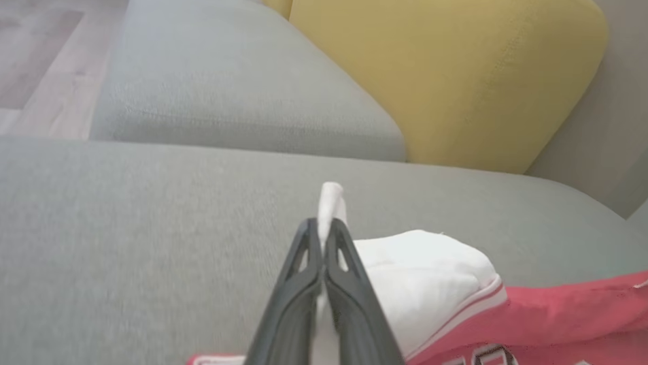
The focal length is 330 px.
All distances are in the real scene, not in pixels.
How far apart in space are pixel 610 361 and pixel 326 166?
316 mm

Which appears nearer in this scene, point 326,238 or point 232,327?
point 326,238

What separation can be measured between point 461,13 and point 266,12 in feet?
2.58

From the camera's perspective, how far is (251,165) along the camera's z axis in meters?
0.36

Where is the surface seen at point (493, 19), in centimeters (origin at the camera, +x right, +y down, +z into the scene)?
(30.6, -29.3, 60.5)

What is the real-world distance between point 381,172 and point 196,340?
0.30 m

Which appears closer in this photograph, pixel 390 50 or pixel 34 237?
pixel 34 237

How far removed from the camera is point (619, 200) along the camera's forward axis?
74.0cm

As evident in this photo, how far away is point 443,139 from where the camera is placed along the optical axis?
0.70 m

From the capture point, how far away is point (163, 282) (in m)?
0.21

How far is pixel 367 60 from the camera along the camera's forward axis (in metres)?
0.92

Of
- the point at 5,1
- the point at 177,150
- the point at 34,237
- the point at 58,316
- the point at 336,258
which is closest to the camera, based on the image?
the point at 336,258

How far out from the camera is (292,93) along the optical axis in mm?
621

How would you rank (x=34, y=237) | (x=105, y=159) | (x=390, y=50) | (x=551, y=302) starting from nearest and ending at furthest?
(x=34, y=237) → (x=551, y=302) → (x=105, y=159) → (x=390, y=50)

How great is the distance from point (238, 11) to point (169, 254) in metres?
1.01

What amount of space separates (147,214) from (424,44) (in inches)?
26.88

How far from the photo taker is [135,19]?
2.596 feet

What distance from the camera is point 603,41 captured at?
0.65m

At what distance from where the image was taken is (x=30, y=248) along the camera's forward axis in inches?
7.91

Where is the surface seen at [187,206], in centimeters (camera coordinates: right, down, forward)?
(-11.3, 2.0, 27.3)

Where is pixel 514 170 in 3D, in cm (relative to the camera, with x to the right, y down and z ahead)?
(44.8, -2.8, 78.1)

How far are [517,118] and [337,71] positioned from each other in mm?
438

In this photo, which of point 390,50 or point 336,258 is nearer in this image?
point 336,258
